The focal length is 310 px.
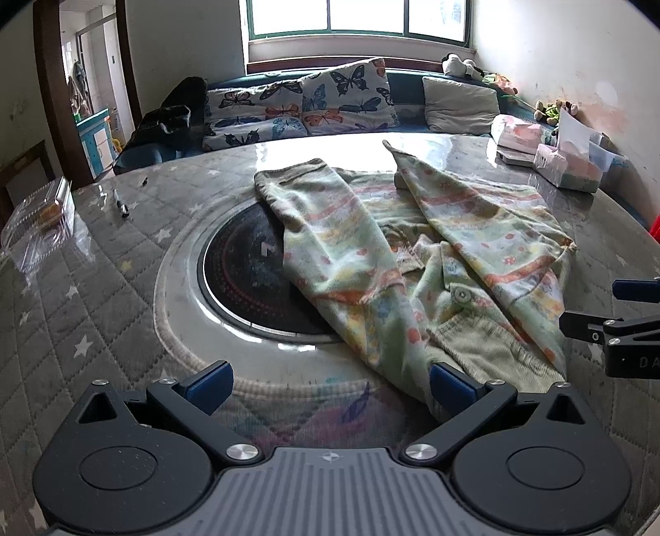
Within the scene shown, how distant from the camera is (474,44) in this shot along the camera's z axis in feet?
6.602

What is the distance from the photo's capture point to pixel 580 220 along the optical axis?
332mm

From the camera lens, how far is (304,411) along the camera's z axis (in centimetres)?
17.2

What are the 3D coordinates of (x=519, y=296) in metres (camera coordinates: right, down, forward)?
(0.141, 0.005, 0.201)

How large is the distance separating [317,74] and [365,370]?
74.19 inches

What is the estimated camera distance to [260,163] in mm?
449

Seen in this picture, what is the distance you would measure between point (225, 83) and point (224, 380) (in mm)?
2035

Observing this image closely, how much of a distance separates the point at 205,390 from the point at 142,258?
0.246 meters

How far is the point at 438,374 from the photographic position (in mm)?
122

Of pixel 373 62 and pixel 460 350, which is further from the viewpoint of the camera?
pixel 373 62

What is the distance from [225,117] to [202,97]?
0.675ft

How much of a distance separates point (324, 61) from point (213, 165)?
1970mm

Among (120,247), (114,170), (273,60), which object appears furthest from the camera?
(273,60)

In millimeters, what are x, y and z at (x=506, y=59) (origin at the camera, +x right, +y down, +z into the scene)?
(1480, -1958, 1725)

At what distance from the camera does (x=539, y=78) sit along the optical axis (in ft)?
4.852

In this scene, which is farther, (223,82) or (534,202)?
(223,82)

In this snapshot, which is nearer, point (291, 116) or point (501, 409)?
point (501, 409)

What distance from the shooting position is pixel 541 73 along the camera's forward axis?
143.6 cm

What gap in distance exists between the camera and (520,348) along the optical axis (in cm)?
17.9

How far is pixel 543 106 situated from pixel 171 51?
8.486 feet

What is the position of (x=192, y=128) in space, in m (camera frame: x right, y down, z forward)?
(-0.741, -0.858, 1.336)

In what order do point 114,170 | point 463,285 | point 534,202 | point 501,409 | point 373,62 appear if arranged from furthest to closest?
1. point 373,62
2. point 114,170
3. point 534,202
4. point 463,285
5. point 501,409

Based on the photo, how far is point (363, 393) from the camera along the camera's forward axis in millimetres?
179
